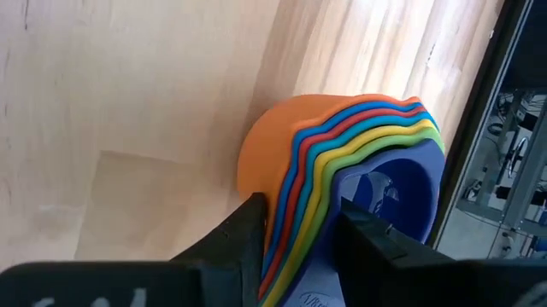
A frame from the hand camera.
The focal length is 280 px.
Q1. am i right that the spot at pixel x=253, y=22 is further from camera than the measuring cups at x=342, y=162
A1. yes

